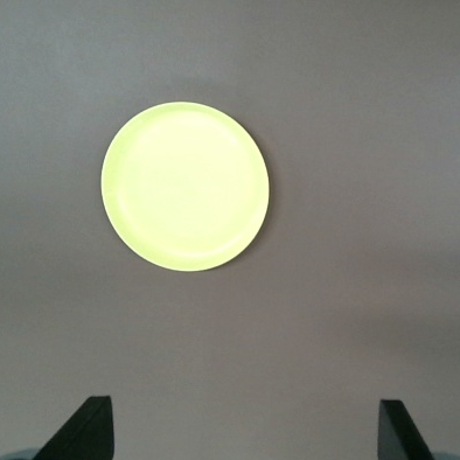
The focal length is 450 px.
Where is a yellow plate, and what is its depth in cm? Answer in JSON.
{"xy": [186, 190], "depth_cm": 51.1}
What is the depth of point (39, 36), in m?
0.49
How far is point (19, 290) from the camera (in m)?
0.54
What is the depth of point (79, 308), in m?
0.54
